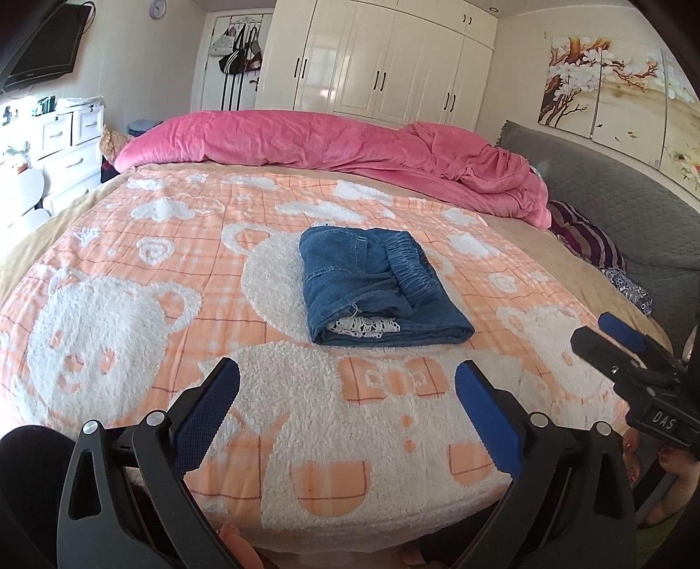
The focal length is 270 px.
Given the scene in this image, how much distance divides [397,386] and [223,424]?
0.490 ft

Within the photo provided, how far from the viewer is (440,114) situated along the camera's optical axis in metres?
2.342

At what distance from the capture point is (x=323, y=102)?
2221 millimetres

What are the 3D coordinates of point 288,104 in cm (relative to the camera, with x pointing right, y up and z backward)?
(-59.5, 184.0, -218.9)

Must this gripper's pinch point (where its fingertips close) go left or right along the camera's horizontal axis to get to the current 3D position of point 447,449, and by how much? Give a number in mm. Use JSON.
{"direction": "right", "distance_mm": 83}

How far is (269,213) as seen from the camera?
46.9 centimetres

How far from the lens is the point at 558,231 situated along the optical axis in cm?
98.5

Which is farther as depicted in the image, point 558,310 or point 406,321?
point 558,310

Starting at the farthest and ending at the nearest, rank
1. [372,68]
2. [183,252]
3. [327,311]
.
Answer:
[372,68] → [183,252] → [327,311]

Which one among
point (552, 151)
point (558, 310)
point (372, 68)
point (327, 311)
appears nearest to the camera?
point (327, 311)

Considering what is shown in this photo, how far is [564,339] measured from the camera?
12.49 inches

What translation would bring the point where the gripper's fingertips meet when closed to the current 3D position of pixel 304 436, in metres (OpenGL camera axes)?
(-0.031, -0.074, -0.046)

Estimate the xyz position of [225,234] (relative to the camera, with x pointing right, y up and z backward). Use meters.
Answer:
(-0.183, 0.081, -0.371)

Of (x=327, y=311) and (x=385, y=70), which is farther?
(x=385, y=70)

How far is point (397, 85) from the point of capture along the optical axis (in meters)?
2.139

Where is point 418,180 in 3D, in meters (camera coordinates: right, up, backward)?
(0.240, 0.370, -0.842)

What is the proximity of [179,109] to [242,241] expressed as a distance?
10.407 ft

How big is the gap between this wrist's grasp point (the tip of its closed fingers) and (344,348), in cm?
12.3

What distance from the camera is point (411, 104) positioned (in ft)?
7.468

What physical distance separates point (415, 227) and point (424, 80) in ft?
8.717

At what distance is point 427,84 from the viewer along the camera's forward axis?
6.976 ft

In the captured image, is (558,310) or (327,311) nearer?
(327,311)

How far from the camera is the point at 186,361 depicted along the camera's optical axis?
196mm

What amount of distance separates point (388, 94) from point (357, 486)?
297.7 cm

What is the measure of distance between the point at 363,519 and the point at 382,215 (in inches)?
20.80

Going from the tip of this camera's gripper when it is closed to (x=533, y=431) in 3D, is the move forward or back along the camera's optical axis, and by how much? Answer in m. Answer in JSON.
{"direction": "back", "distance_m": 0.074}

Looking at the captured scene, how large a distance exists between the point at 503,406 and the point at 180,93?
3520 millimetres
